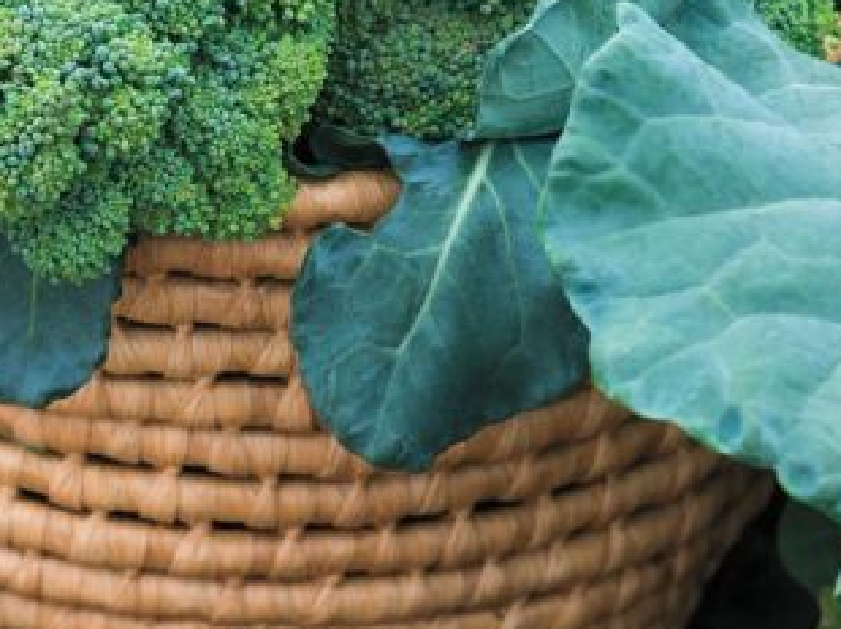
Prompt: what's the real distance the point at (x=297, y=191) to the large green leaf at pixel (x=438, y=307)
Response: Around 4.5 cm.

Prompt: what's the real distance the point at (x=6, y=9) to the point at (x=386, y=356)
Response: Around 12.6 cm.

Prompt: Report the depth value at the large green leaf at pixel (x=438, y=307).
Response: Around 73.6 cm.

